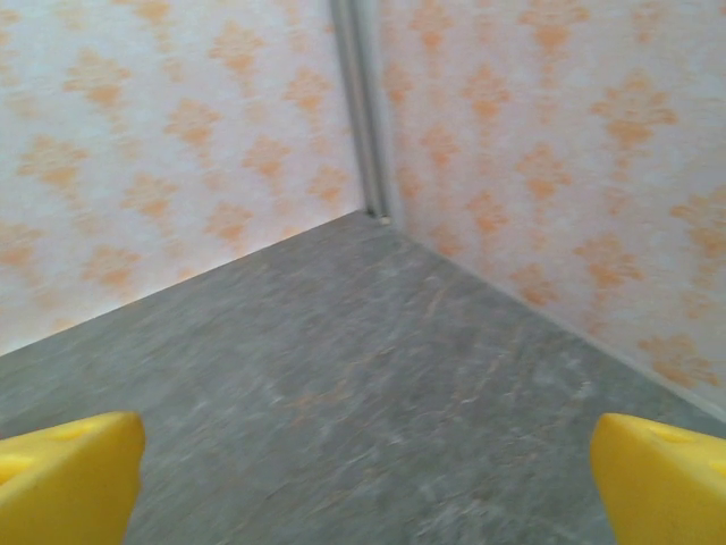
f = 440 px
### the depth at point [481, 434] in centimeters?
29.0 centimeters

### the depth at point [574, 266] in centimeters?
39.0 centimeters

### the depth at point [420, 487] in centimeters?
26.7 centimeters

